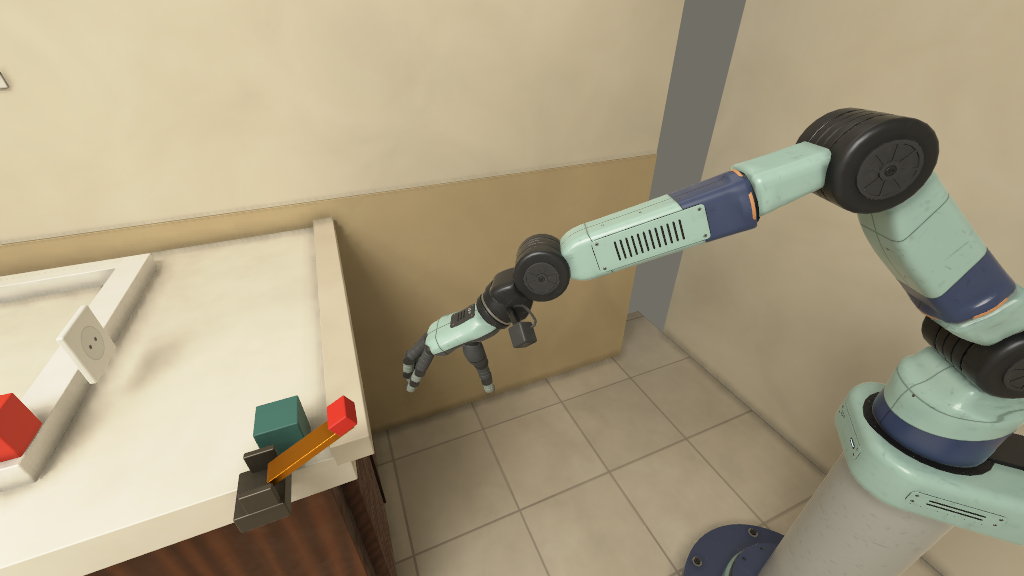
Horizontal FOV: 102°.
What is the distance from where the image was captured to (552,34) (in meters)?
1.14

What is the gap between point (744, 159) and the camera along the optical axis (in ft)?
4.94

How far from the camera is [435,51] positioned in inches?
41.25

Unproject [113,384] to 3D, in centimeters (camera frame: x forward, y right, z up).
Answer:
(65.5, -62.5, -15.1)

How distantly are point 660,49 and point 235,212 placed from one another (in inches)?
51.12

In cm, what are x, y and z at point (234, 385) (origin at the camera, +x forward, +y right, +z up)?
(65.2, -43.4, -15.2)

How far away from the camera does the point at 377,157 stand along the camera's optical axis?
112.0 cm

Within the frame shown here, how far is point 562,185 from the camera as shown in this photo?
1390 mm

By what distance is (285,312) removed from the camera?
2.666 ft

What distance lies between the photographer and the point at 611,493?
4.661ft

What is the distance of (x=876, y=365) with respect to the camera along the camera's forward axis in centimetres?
125.2

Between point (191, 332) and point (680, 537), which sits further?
point (680, 537)

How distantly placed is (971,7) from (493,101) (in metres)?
1.10

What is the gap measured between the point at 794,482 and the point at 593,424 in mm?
704

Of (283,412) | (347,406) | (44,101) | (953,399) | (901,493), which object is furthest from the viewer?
(44,101)

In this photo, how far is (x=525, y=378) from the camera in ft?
5.95

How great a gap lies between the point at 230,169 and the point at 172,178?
0.12m

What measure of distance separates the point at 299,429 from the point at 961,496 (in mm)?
931

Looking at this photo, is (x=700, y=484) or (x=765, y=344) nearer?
(x=700, y=484)

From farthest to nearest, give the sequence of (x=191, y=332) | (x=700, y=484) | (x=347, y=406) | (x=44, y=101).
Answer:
(x=700, y=484), (x=44, y=101), (x=191, y=332), (x=347, y=406)

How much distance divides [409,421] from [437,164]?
1.02 m

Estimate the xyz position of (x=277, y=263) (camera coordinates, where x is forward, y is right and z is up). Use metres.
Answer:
(0.973, -0.547, 0.057)

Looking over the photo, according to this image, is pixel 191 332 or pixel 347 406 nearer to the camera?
pixel 347 406
